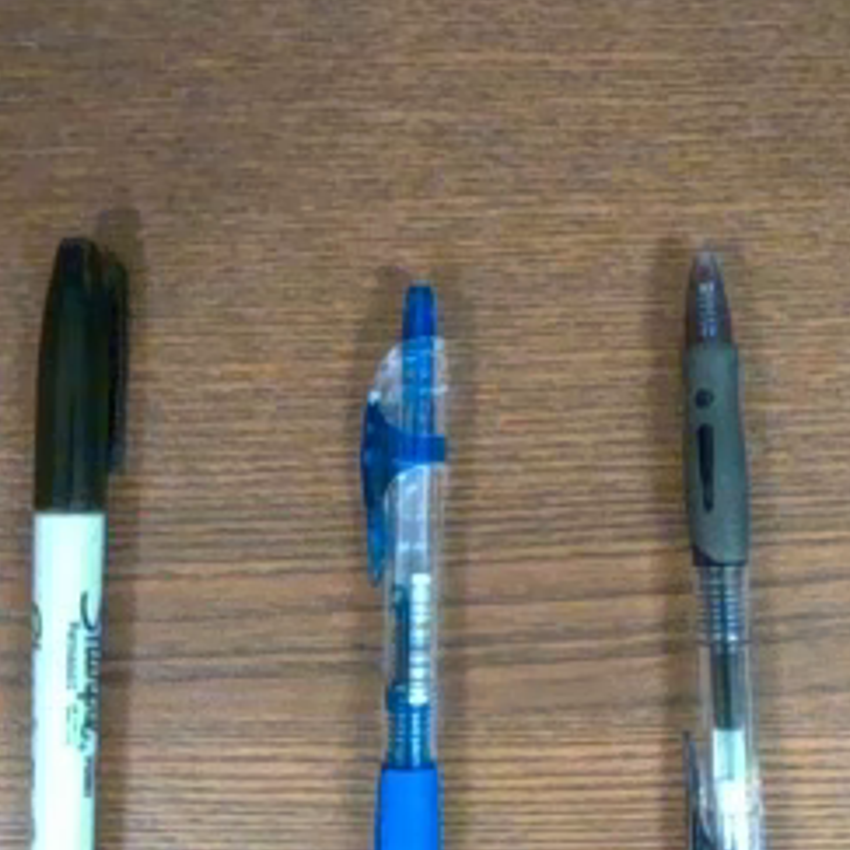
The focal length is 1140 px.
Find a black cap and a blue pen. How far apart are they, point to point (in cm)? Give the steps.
Black cap: at (85, 306), depth ≈ 20.7 cm
Blue pen: at (404, 418), depth ≈ 20.8 cm
Gap across the image ≈ 6.2 cm
Depth gap = 20.8 - 20.7 = 0.1 cm
Straight-line distance = sqrt(gap across the image^2 + depth gap^2) = sqrt(6.2^2 + 0.1^2) = 6.2 cm
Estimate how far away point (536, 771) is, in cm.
21.5
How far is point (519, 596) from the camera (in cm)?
21.6
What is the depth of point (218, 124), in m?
0.218
